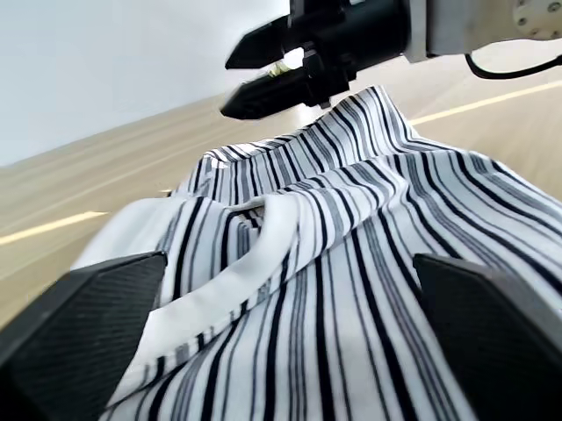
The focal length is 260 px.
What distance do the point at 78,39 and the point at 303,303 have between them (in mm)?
677

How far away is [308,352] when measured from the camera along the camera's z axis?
122 mm

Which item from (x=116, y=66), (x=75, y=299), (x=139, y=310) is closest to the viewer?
(x=75, y=299)

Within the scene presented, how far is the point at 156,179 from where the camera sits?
1.129 ft

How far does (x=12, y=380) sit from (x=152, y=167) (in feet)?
1.257

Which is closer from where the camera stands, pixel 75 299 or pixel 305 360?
pixel 75 299

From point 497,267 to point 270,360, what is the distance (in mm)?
121

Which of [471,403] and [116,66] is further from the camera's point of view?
[116,66]

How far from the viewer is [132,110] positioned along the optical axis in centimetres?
60.9

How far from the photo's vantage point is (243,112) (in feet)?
0.710

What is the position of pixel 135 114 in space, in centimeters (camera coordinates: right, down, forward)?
(-34.9, -26.5, 61.6)

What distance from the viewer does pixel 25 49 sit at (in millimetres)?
454

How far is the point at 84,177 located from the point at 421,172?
0.441m

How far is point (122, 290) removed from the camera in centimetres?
7.2

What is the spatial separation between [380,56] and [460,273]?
0.191 meters

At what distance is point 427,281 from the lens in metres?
0.089

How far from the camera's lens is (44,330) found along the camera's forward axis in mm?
50

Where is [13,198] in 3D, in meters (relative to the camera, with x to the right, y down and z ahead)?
(-0.386, -0.043, 0.371)

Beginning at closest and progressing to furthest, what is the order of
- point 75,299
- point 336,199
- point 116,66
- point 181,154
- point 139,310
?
point 75,299
point 139,310
point 336,199
point 181,154
point 116,66

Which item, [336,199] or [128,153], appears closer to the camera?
[336,199]

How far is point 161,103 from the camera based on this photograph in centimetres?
64.6

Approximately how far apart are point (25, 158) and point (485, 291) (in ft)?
2.403

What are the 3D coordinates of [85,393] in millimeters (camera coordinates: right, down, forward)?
(-45, 37, 59)
